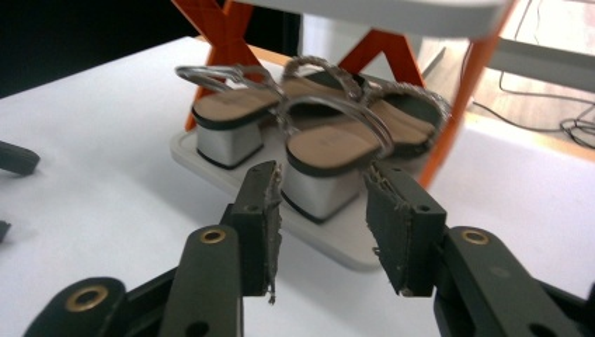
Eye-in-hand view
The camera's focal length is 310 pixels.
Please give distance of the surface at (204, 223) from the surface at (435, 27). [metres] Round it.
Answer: around 0.21 metres
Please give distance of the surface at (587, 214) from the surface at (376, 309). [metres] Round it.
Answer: around 0.22 metres
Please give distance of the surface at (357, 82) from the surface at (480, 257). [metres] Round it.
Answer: around 0.36 metres
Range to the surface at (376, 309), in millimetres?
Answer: around 198 millimetres
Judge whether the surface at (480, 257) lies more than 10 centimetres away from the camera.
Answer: nope
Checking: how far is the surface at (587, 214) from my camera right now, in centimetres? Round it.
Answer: around 26 centimetres
